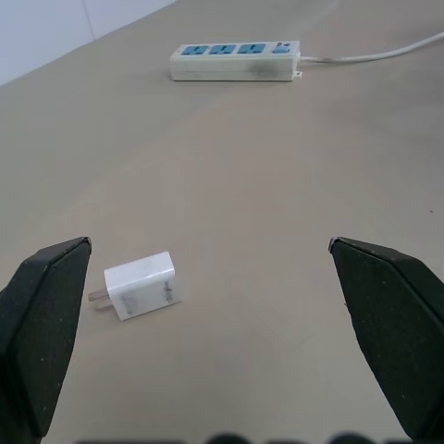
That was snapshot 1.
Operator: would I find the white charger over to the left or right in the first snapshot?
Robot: left
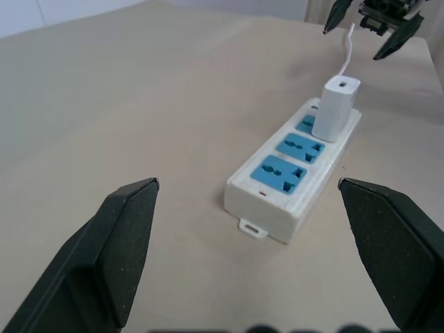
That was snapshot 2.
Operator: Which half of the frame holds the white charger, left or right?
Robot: right
